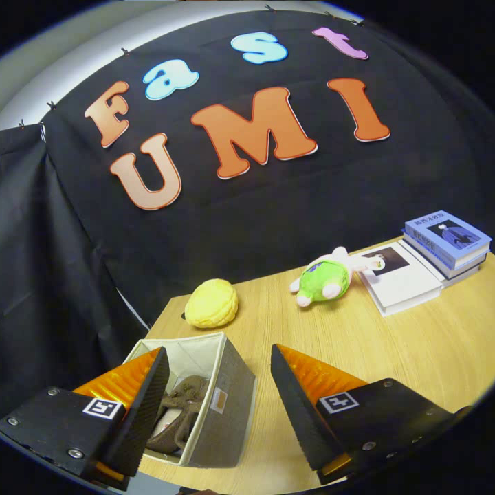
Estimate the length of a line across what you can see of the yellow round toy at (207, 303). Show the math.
Actual size ≈ 14.0 cm
Opposite edges: (186, 303), (238, 303)
Size in the image = 238 − 186 = 52 px
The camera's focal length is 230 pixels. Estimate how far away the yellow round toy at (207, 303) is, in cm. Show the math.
Depth = focal length × actual size ÷ size in the image = 230 × 14.0 ÷ 52 = 61.9 cm
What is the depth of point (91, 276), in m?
0.895
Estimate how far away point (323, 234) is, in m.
0.725
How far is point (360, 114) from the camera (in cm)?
48.4
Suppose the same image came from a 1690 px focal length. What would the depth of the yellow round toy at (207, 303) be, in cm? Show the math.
Depth = focal length × actual size ÷ size in the image = 1690 × 14.0 ÷ 52 = 455.0 cm
